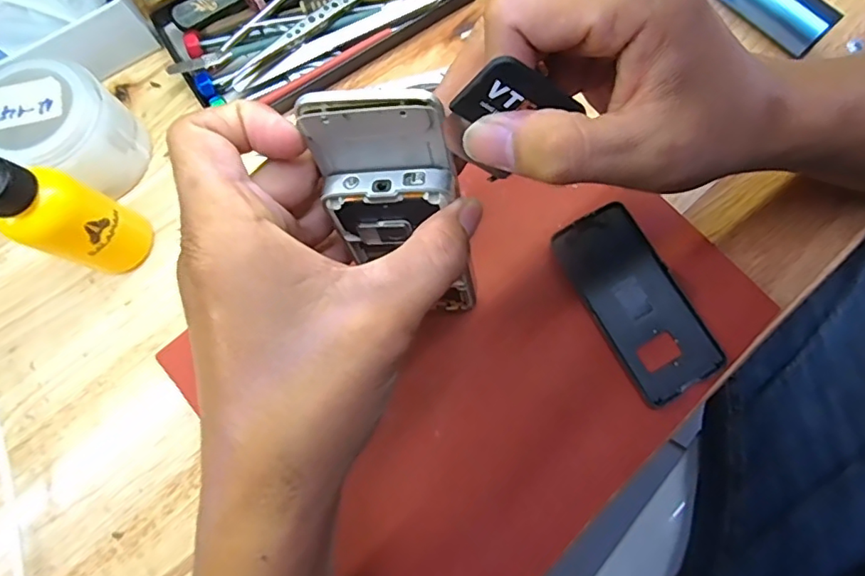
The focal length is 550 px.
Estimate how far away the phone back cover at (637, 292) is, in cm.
27.7
